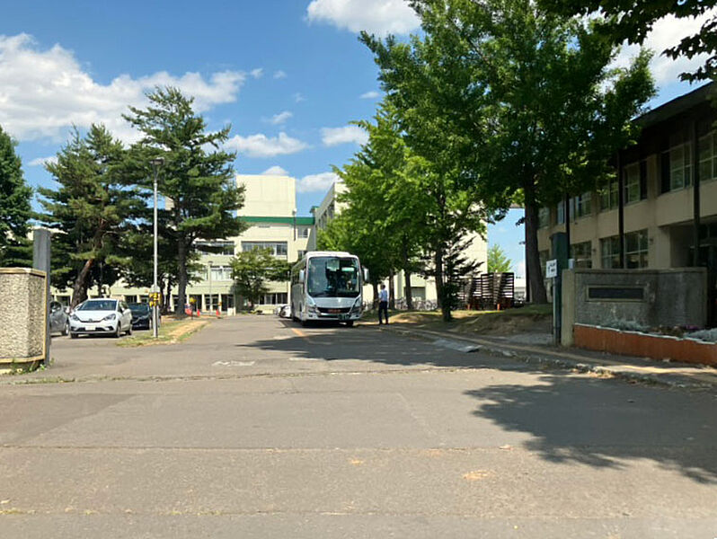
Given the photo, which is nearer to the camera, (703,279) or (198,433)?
(198,433)

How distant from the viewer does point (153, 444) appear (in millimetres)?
6297

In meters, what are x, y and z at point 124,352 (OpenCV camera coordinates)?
(-6.33, 2.25, 17.38)

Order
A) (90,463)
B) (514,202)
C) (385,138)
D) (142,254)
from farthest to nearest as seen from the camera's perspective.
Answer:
(142,254) → (385,138) → (514,202) → (90,463)

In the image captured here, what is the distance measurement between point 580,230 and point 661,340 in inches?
827

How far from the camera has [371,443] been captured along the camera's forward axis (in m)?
6.32

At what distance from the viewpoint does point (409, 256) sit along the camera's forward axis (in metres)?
41.1

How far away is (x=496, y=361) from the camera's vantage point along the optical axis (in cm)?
1356

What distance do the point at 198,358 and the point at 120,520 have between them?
11.1 metres

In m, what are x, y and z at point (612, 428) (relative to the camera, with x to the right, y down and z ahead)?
(2.71, 1.69, 6.84)

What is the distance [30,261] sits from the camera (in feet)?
154

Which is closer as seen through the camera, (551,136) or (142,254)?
(551,136)

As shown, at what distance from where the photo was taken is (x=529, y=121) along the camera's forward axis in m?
20.3

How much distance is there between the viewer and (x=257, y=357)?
1530cm

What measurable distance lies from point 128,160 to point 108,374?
37397mm

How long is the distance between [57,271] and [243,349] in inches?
1487

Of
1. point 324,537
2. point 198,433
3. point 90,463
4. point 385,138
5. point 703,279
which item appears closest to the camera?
point 324,537

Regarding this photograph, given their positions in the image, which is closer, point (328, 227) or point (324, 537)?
point (324, 537)

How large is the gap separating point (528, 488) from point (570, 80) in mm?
17010

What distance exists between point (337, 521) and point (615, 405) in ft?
17.1

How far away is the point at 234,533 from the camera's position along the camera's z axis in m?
4.01

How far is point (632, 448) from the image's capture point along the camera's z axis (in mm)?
5977

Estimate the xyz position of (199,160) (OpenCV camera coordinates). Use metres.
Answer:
(-12.04, -8.29, 48.75)
